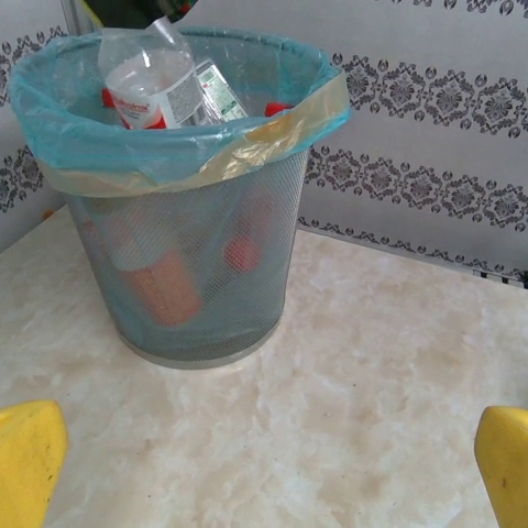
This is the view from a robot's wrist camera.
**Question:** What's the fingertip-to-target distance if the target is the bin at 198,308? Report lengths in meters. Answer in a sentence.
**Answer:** The straight-line distance between the gripper tips and the bin at 198,308 is 0.324 m.

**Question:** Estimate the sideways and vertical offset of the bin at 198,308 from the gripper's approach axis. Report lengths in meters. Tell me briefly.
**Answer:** You'd move 0.068 m left and 0.143 m down.

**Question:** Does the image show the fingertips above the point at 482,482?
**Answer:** Yes.

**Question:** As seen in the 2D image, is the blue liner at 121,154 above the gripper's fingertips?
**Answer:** Yes.

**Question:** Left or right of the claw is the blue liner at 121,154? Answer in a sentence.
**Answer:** Compared with the jaws, the blue liner at 121,154 is off to the left.

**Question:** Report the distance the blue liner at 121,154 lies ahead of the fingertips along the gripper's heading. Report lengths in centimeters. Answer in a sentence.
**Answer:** Measured along the approach axis, the fingertips are short of the blue liner at 121,154 by 20.6 cm.

